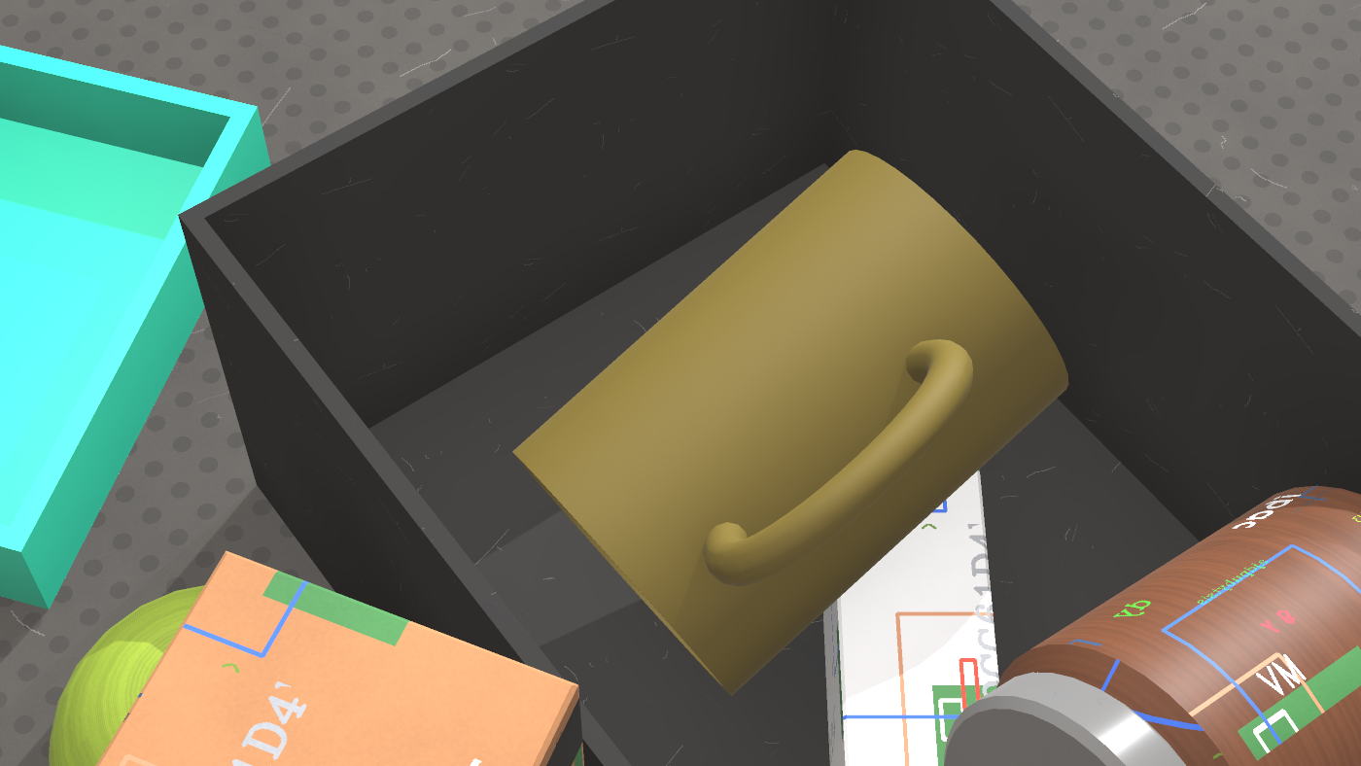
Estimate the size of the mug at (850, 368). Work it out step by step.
Real size ≈ 11.1 cm
Edge pixels: (620, 575), (983, 249)
Apparent size = sqrt((983 - 620)^2 + (575 - 249)^2) = 488 px
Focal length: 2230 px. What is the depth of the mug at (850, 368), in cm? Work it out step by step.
Depth = focal length * real size / apparent size = 2230 * 11.1 / 488 = 50.7 cm
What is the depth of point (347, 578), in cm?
57.1
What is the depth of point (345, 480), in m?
0.509
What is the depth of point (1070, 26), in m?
0.711
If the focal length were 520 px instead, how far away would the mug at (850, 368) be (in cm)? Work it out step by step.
Depth = focal length * real size / apparent size = 520 * 11.1 / 488 = 11.8 cm
